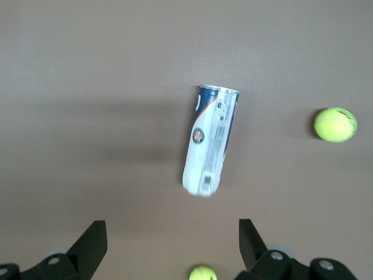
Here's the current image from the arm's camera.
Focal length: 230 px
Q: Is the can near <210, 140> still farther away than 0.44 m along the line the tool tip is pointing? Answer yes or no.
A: No.
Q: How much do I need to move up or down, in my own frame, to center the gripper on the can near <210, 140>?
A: 0.032 m up.
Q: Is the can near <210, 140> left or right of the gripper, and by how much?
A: 0.054 m right.
